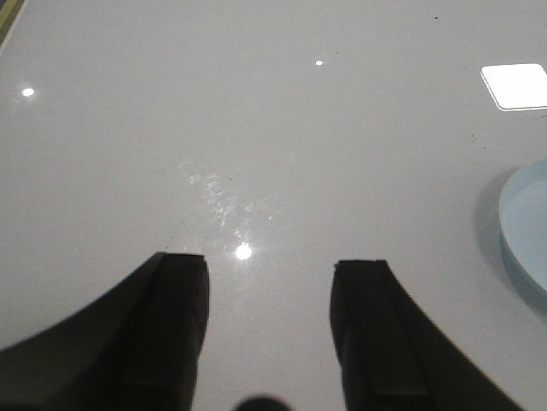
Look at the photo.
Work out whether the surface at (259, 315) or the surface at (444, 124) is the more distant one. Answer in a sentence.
The more distant is the surface at (444, 124).
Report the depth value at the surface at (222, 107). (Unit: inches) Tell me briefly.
Maybe 21.1 inches.
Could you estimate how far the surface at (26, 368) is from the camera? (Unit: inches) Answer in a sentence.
It's roughly 2.7 inches from the lens.
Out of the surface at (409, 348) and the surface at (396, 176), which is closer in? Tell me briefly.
The surface at (409, 348), by the look of it.
